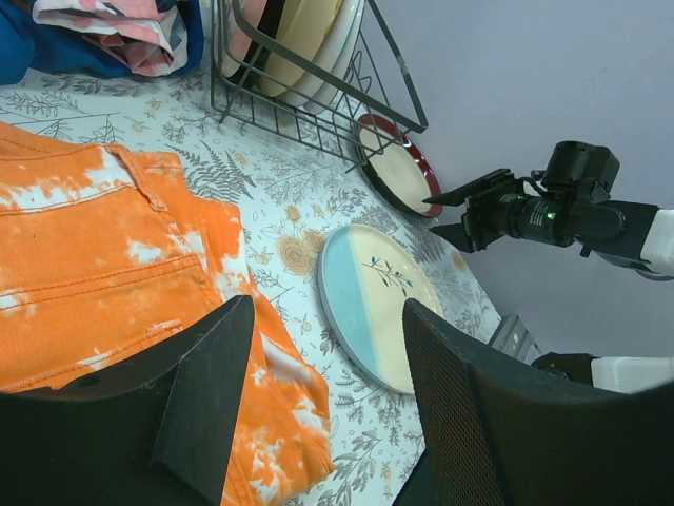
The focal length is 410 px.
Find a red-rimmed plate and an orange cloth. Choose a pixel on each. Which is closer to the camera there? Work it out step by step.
Red-rimmed plate: pixel (401, 174), depth ≈ 67.7 cm
Orange cloth: pixel (116, 258), depth ≈ 25.4 cm
Compare the depths: 25.4 < 67.7
Answer: orange cloth
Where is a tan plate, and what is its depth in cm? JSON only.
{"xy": [308, 20], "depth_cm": 41.0}
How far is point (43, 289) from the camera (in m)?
0.220
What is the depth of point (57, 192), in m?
0.250
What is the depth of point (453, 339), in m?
0.101
